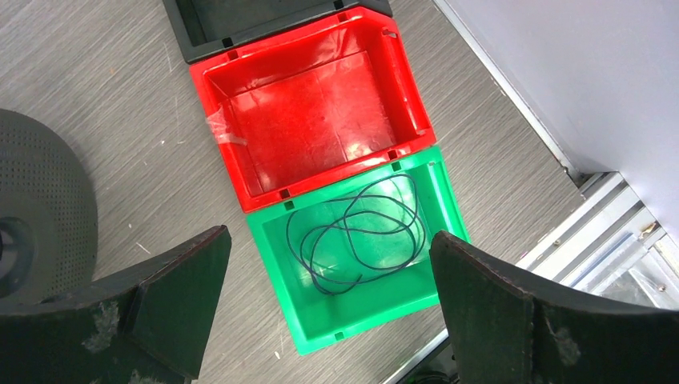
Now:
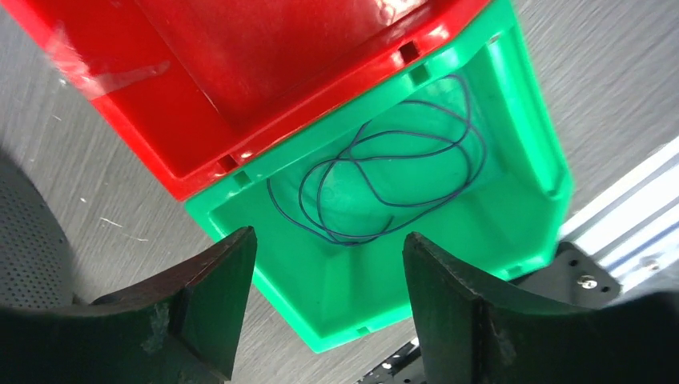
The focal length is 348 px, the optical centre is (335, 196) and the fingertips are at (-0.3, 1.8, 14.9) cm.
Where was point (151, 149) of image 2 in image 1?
[241, 176]
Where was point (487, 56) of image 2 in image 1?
[427, 171]
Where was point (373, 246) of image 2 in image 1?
[345, 295]
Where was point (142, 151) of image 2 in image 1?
[235, 176]
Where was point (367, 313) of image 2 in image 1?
[343, 324]
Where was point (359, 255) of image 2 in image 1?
[334, 303]
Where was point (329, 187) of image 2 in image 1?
[320, 246]
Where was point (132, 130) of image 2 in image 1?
[235, 164]
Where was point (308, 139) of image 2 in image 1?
[333, 189]
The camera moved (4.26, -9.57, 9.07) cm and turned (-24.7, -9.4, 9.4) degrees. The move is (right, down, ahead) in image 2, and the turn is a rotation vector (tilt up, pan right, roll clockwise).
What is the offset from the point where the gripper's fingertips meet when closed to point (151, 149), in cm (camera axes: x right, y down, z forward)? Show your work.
In image 1: (241, 176)
Lens distortion: small
With the camera's turn undone = (241, 176) rotated by (24.7, 9.4, -9.4) degrees = (278, 28)
Parallax in x = 278 - 151 = 127 px
Pixels from centre = 278 - 335 = -57 px
Depth = (focal length * move right - pixels from centre * move ahead) / parallax = (348 * 4.26 - (-57) * 9.07) / 127 = (1482.48 - (-516.99)) / 127 = 1999.47 / 127 = 15.7 cm
Right of the camera = (x - centre x) * depth / focal length = (151 - 335) * 15.7 / 348 = -8.3 cm
Down from the camera = (y - centre y) * depth / focal length = (149 - 196) * 15.7 / 348 = -2.1 cm
Offset = (right, down, depth) - fingertips = (-8.3, -2.1, 15.7) - (-0.3, 1.8, 14.9) = (-8.0, -3.9, 0.8) cm
Would the fingertips close on that exact spot? no
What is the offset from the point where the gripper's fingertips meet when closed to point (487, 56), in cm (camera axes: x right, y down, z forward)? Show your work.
In image 1: (427, 171)
Lens distortion: small
With the camera's turn undone = (427, 171) rotated by (24.7, 9.4, -9.4) degrees = (491, -27)
Parallax in y = -27 - 56 = -83 px
Pixels from centre = -27 - 196 = -223 px
Depth = (focal length * move down - pixels from centre * move ahead) / parallax = (348 * (-9.57) - (-223) * 9.07) / (-83) = (-3330.36 - (-2022.61)) / (-83) = -1307.75 / (-83) = 15.8 cm
Right of the camera = (x - centre x) * depth / focal length = (487 - 335) * 15.8 / 348 = 6.9 cm
Down from the camera = (y - centre y) * depth / focal length = (56 - 196) * 15.8 / 348 = -6.4 cm
Offset = (right, down, depth) - fingertips = (6.9, -6.4, 15.8) - (-0.3, 1.8, 14.9) = (7.2, -8.2, 0.9) cm
Would the fingertips close on that exact spot? no
